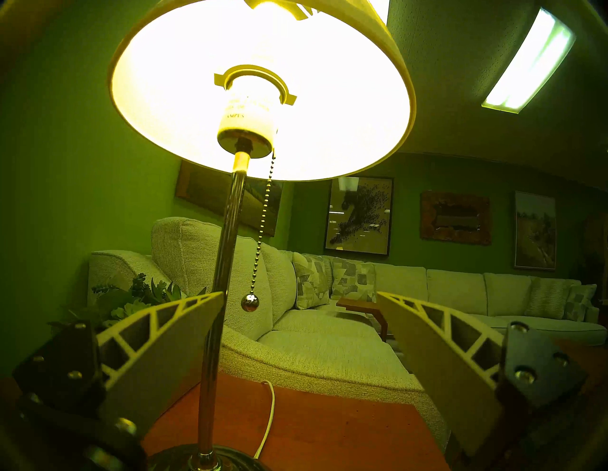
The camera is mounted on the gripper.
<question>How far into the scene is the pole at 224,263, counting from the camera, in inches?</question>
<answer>6.5</answer>
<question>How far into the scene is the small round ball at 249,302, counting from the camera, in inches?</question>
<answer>6.8</answer>
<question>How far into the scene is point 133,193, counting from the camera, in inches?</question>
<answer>28.4</answer>
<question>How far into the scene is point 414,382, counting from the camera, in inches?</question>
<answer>17.0</answer>
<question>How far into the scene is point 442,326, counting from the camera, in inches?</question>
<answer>2.8</answer>
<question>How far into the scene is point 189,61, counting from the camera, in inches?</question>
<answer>5.6</answer>
